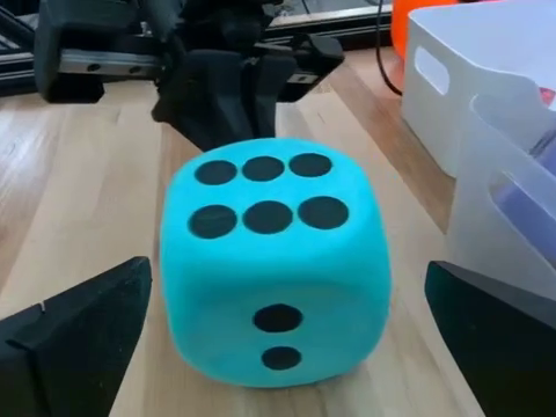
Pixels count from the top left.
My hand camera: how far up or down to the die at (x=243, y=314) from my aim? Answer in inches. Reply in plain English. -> Go 0.7 inches down.
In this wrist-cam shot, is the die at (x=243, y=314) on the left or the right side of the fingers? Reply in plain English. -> Looks like left.
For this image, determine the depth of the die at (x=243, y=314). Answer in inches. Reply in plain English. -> About 4.7 inches from the camera.
